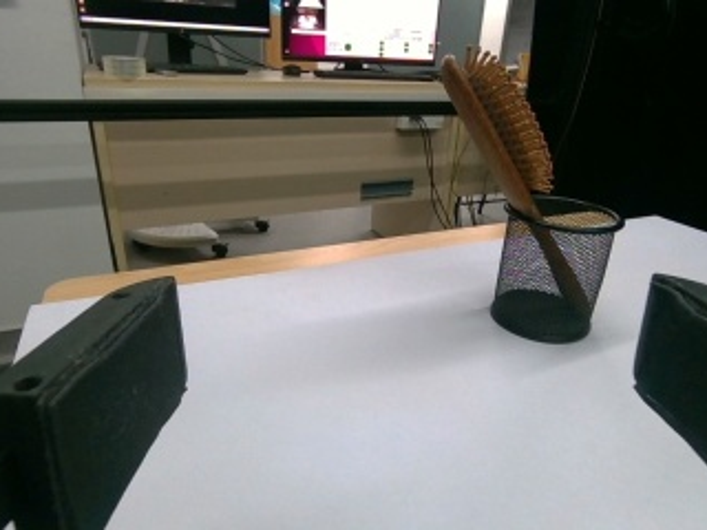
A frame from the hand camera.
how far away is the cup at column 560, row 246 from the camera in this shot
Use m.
0.351 m
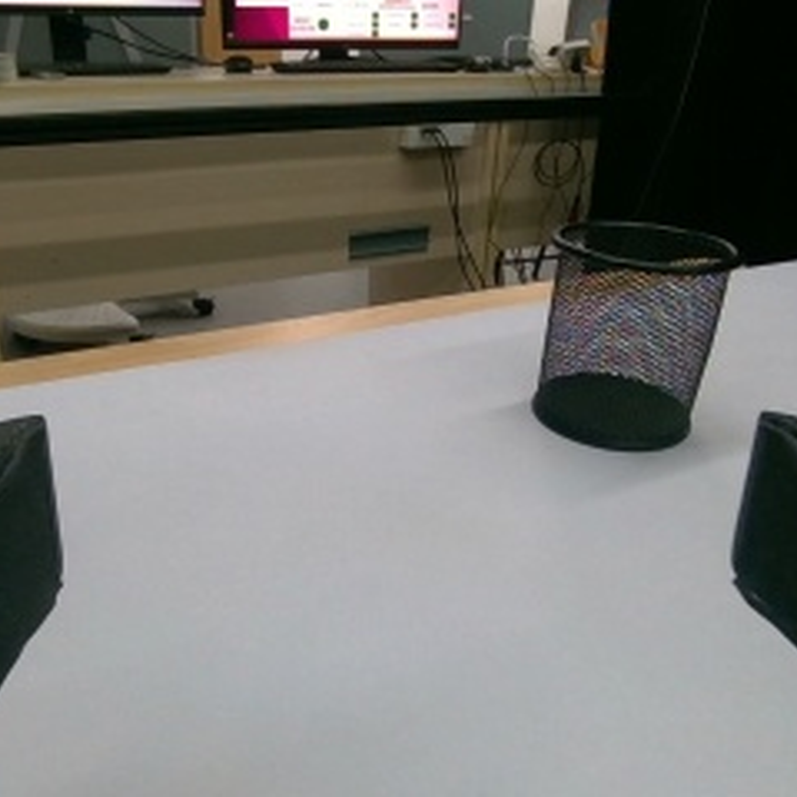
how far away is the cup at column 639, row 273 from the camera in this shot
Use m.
0.328 m
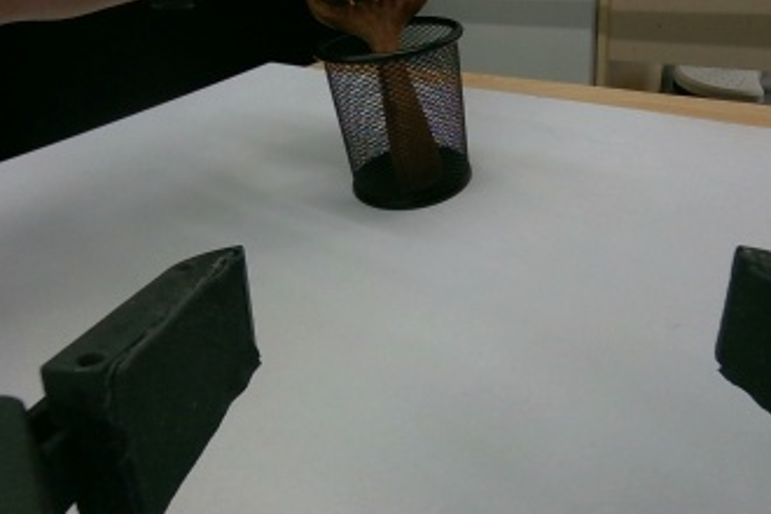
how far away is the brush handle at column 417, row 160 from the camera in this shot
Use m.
0.309 m
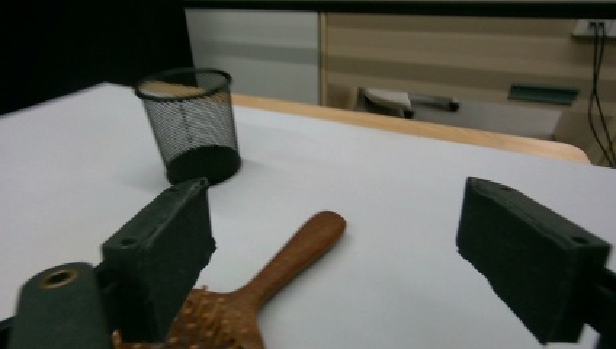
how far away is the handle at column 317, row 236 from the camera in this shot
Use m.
0.237 m
